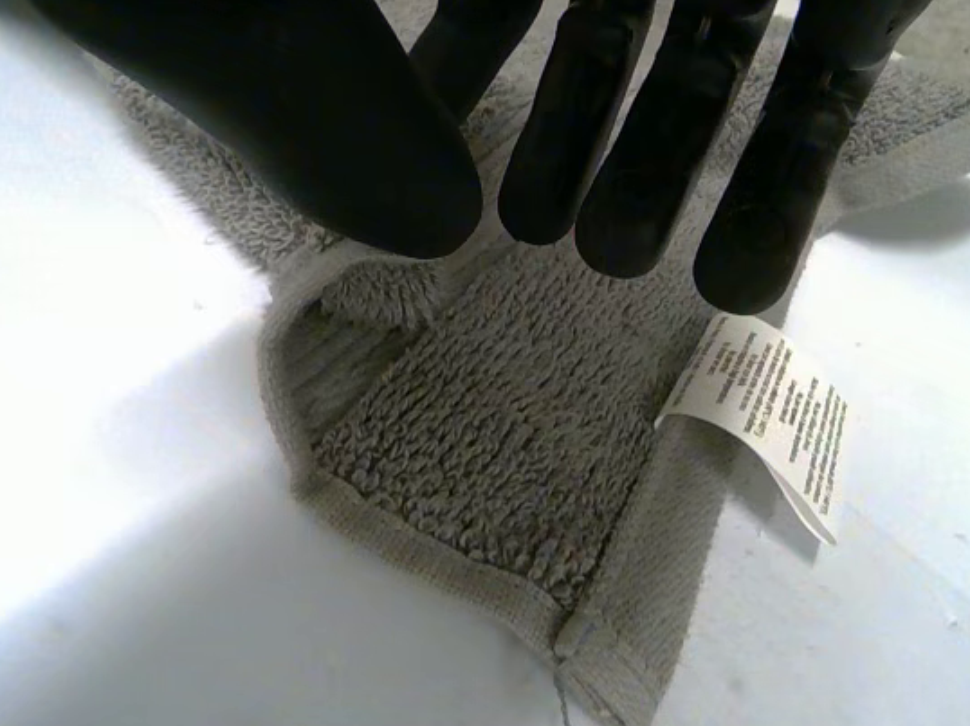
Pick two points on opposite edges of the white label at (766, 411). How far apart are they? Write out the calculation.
Physical size ≈ 3.8 cm
Edge pixels: (689, 359), (839, 462)
Apparent size = √((839 − 689)² + (462 − 359)²) = 182 px
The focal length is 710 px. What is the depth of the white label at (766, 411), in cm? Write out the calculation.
Distance from the camera = focal length × physical size / apparent size = 710 × 3.8 / 182 = 14.8 cm
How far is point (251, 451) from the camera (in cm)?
11.5
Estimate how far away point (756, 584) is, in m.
0.130
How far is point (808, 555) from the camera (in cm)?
13.9
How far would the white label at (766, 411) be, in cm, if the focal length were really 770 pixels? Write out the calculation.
Distance from the camera = focal length × physical size / apparent size = 770 × 3.8 / 182 = 16.1 cm
